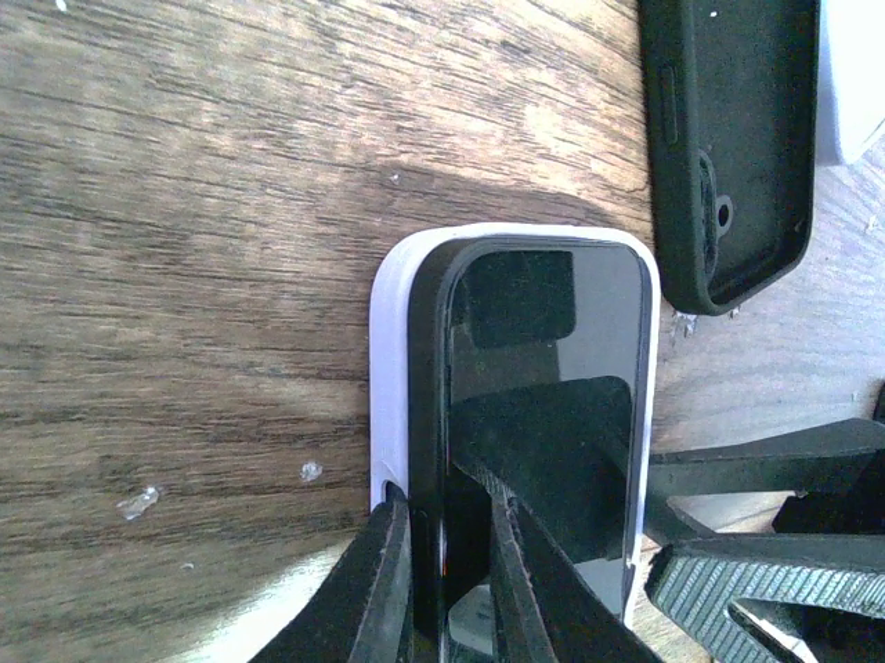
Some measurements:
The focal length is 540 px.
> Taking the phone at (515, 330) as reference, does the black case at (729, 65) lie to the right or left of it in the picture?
Right
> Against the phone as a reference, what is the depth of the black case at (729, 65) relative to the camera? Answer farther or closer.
Farther
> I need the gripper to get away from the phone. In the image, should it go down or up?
Down
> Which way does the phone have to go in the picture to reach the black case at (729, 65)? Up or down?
Up
